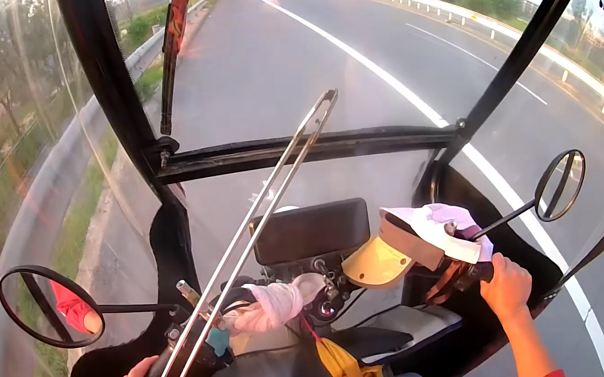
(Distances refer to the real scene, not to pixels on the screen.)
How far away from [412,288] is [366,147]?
62.8 centimetres

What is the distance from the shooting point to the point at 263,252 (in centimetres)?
50.6

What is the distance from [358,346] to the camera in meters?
0.463

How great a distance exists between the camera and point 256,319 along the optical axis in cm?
40.7

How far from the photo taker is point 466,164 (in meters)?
2.237

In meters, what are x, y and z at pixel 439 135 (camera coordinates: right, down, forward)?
(0.305, -0.122, 0.561)

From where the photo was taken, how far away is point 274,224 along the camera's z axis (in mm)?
503

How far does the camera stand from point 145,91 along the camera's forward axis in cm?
292.7

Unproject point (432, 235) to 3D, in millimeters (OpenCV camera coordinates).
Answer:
(212, 74, 413)

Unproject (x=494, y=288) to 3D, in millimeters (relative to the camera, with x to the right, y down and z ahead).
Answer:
(330, 165, 369)

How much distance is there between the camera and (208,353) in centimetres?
30.9

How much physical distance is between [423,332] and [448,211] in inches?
9.75

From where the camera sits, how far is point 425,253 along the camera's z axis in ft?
1.373

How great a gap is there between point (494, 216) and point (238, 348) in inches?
39.58

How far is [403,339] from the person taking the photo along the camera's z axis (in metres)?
0.445

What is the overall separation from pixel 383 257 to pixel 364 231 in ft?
0.230

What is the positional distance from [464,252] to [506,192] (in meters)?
2.357

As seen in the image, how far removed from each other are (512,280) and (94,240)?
2232mm
